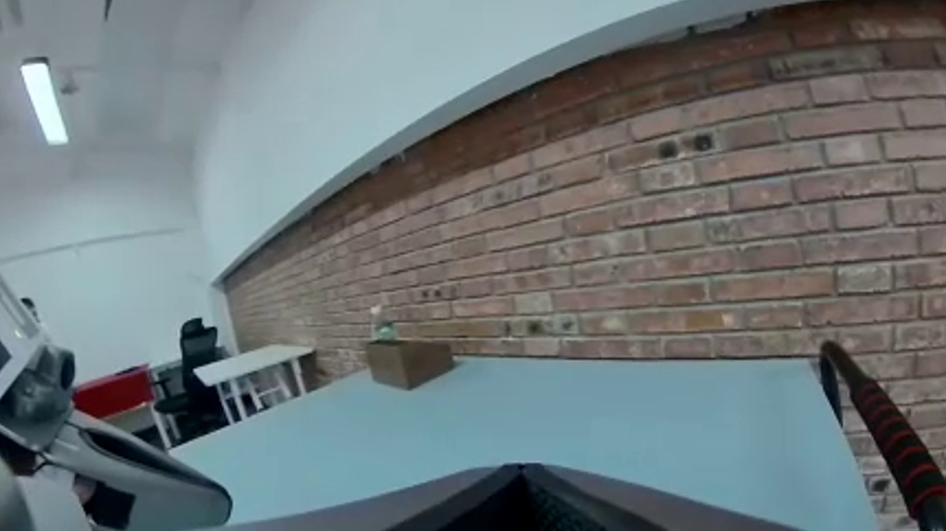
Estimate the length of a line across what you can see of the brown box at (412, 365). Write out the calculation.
Physical span ≈ 23.1 cm
Opposite edges: (369, 365), (453, 365)
Span in the image = 453 − 369 = 84 px
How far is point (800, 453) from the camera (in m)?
0.308
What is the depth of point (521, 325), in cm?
87.4
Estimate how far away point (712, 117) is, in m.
0.531
